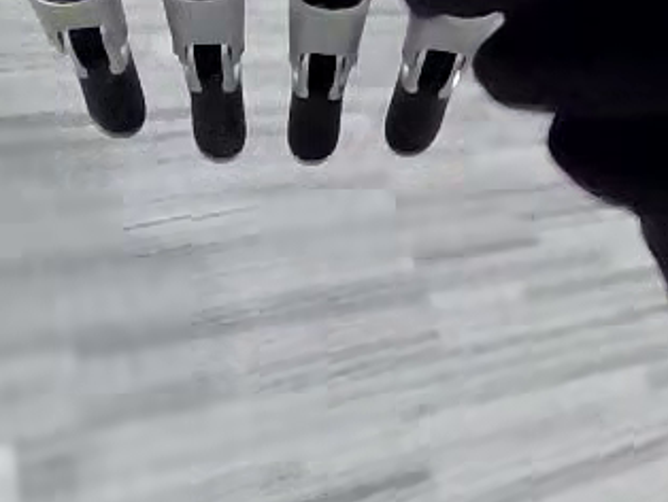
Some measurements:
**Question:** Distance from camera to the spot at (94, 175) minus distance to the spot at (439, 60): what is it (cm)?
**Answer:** 49.9 centimeters.

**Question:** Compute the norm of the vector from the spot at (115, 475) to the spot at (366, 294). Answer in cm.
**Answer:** 29.9 centimeters.

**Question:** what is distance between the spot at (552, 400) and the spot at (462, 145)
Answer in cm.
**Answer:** 32.7 centimeters.

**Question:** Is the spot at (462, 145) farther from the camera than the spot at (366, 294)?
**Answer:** Yes.

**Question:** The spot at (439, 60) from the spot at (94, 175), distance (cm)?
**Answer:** 56.2 centimeters.

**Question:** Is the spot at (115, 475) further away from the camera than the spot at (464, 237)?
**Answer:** No.

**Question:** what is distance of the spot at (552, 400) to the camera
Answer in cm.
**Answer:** 72.5 centimeters.

